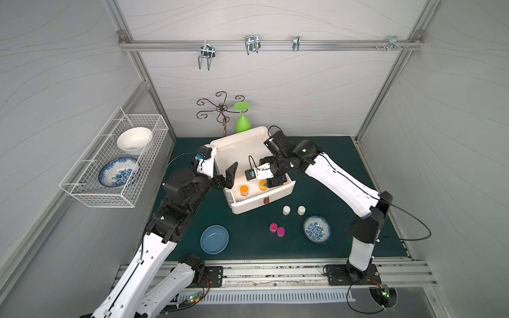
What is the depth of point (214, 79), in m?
0.945
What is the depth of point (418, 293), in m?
0.721
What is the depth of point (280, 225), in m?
0.863
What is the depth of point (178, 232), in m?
0.459
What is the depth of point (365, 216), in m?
0.466
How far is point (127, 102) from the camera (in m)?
0.820
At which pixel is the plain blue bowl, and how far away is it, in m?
(215, 238), 0.806 m
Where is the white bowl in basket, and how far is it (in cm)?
(131, 140), 73.4 cm
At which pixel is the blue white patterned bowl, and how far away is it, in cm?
(317, 230), 86.0 cm
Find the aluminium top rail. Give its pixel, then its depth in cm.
(415, 44), 80.3 cm
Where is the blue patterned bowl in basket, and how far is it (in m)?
(115, 173), 0.655 m
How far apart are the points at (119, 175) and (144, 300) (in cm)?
39.5
